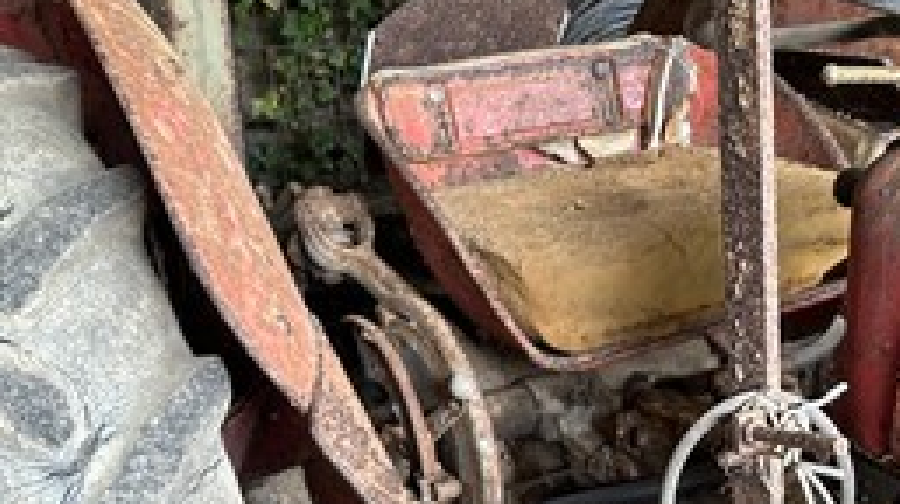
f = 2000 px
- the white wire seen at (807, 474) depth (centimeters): 163.3
